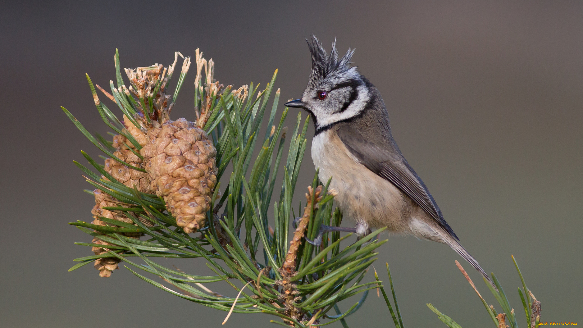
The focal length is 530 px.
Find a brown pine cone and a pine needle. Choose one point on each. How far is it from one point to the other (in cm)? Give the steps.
Brown pine cone: pixel (182, 170), depth ≈ 19.9 cm
Pine needle: pixel (235, 303), depth ≈ 20.2 cm
Difference across the image ≈ 5.4 cm
Depth difference = 20.2 - 19.9 = 0.3 cm
Total distance = √(difference across the image² + depth difference²) = √(5.4² + 0.3²) = 5.4 cm
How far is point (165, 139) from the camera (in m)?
0.20
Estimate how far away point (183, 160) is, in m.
0.20
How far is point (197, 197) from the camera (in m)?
0.20
